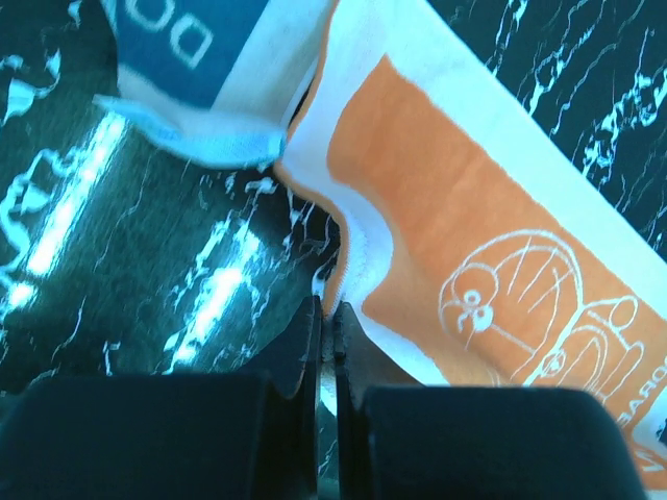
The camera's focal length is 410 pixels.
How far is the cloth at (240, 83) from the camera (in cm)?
26.6
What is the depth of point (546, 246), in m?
0.416
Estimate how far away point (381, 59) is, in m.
0.303
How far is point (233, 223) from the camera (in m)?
0.310
